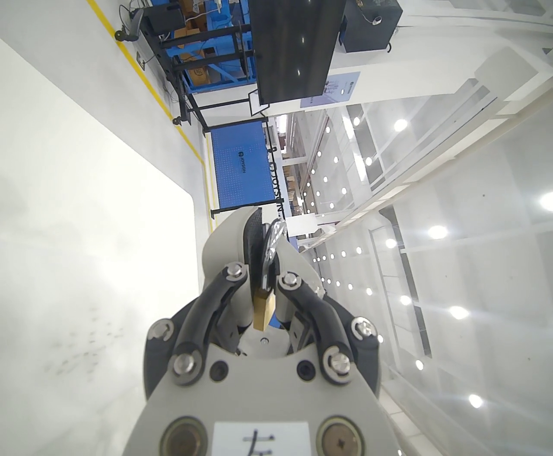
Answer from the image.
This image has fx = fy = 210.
Operator: How far back is point x=179, y=73 relative to point x=64, y=40, as seen by the camera?
Robot: The gap is 1.21 m.
Operator: Which sits closer to the camera, point x=274, y=267 or point x=474, y=408, in this frame?
Robot: It's point x=274, y=267.
Operator: For point x=327, y=126 and point x=474, y=127, how much farther from the camera is the first?
Robot: That's about 3.19 m.
Operator: Compute the depth of point x=388, y=304 in camera coordinates.
Robot: Approximately 6.06 m.
